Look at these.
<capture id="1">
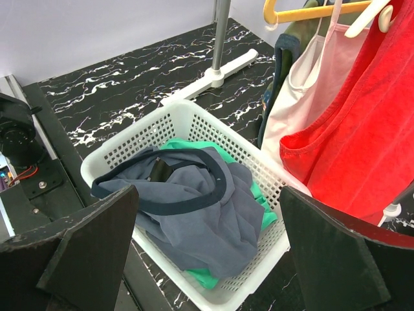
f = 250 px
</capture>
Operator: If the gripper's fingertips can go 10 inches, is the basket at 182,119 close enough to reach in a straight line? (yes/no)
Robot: No
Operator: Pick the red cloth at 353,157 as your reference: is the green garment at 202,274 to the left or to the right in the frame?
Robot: Left
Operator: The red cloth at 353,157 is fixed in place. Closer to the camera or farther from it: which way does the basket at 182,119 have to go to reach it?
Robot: Closer
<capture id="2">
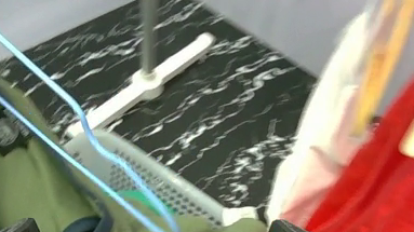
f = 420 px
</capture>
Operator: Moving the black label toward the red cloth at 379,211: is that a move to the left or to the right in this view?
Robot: Right
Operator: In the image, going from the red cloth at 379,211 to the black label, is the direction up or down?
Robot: Up
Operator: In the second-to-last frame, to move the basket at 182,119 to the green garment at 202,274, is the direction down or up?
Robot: Down
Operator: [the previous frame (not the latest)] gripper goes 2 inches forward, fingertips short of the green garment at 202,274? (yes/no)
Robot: No
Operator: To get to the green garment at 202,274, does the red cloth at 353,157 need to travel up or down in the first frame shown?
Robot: Down
